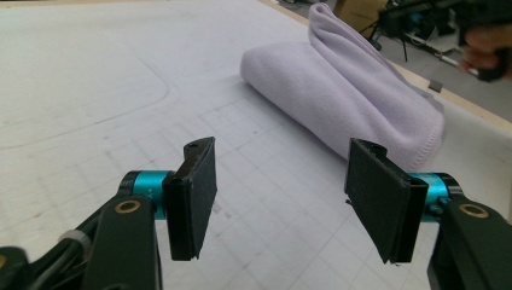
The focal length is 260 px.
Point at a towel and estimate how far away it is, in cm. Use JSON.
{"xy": [350, 97], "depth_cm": 22.3}
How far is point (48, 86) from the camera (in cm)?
21.5
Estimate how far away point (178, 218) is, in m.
0.071
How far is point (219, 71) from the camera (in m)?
0.292
